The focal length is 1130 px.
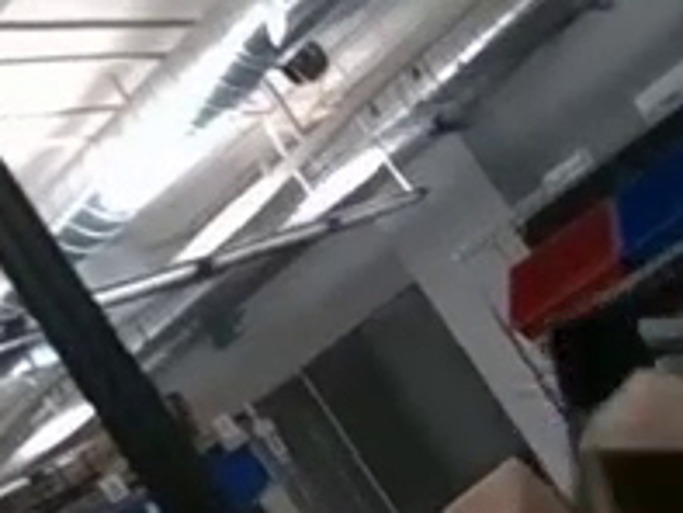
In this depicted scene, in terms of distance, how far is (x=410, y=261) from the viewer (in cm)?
531.7

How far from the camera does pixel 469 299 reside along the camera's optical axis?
204.91 inches

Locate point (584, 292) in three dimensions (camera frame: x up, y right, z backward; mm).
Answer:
(-149, 912, -4290)

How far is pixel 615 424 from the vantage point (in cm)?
12.6

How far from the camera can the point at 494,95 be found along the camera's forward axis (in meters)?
5.351

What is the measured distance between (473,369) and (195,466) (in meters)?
4.480

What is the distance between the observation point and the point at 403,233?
17.544 feet

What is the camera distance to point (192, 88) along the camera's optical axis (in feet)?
15.087

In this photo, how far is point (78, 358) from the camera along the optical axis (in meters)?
0.719

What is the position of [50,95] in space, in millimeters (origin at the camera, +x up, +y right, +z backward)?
(607, -1122, -4369)

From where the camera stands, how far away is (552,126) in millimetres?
5226

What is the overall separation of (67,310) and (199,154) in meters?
4.258

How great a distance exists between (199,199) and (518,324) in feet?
5.654

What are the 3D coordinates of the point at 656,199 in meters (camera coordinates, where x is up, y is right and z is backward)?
(0.202, 1.184, -4.329)

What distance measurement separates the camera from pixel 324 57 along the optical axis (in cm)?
497.1

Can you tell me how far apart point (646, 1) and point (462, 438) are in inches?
81.60
